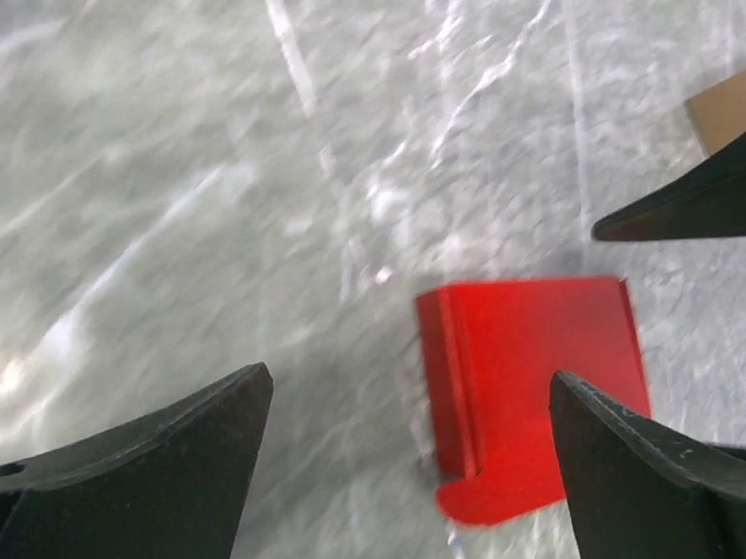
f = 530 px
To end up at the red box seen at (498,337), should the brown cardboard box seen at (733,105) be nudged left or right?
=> Left
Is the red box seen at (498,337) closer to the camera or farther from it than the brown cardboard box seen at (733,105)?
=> Closer
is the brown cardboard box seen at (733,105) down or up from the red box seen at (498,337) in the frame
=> Up
